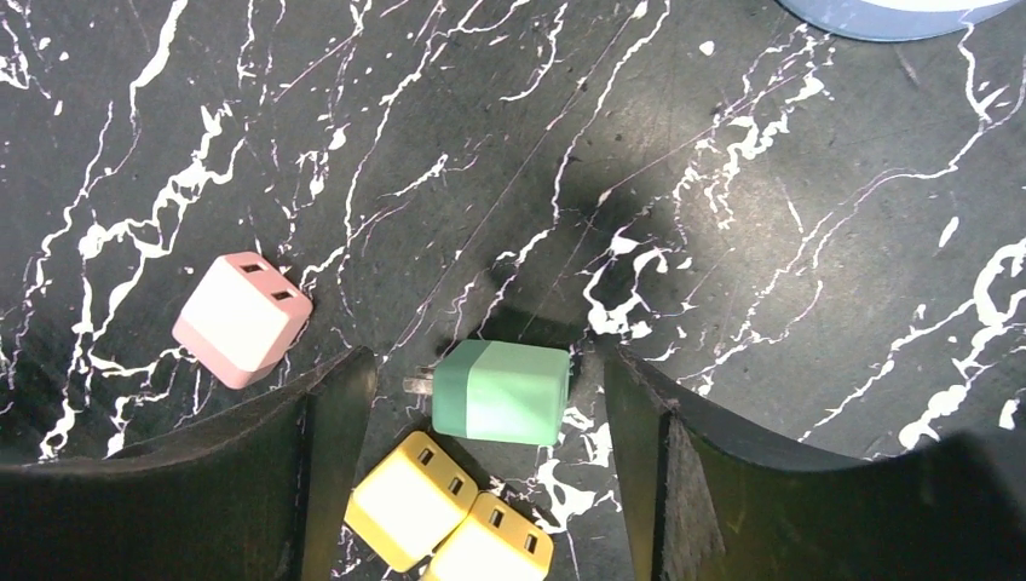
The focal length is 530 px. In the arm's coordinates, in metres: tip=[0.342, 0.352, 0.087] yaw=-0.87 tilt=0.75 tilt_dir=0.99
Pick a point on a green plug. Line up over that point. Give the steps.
Green plug: pixel (496, 386)
Going straight down, the gripper lands at: (534, 312)
Error right in the image ≈ -0.005 m
Error up in the image ≈ -0.019 m
Image right, in the arm's axes = (cos(yaw), sin(yaw)) = (cos(-0.87), sin(-0.87)) = (0.645, -0.764)
Image up, in the arm's axes = (-sin(yaw), cos(yaw)) = (0.764, 0.645)
Move = error right × image right + error up × image up = -0.005 × (0.645, -0.764) + (-0.019) × (0.764, 0.645) = (-0.018, -0.008) m
Target = tip + move = (0.342, 0.352) + (-0.018, -0.008) = (0.324, 0.344) m
Length of the move = √((-0.018)² + (-0.008)²) = 0.01970 m
Lined up before the move (within 0.02 m)? 0.01970 < 0.02, so yes
